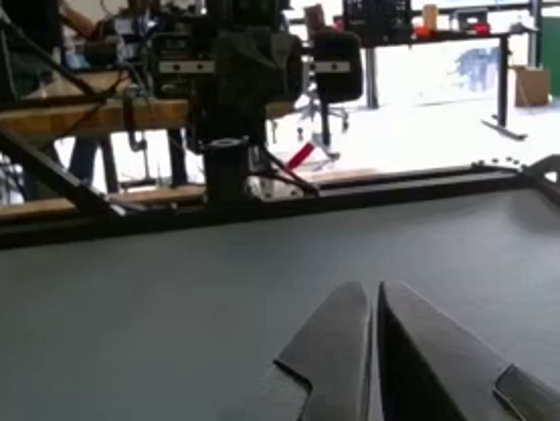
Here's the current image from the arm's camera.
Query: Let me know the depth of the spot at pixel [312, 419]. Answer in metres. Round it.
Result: About 0.06 m
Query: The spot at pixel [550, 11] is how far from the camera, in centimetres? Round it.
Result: About 458 cm
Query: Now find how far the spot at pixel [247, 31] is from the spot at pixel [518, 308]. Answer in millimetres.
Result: About 312 mm
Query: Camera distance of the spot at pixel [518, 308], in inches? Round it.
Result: About 20 in
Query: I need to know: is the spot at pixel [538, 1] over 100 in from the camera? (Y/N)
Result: Y
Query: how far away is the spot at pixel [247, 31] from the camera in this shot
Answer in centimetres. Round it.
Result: About 56 cm
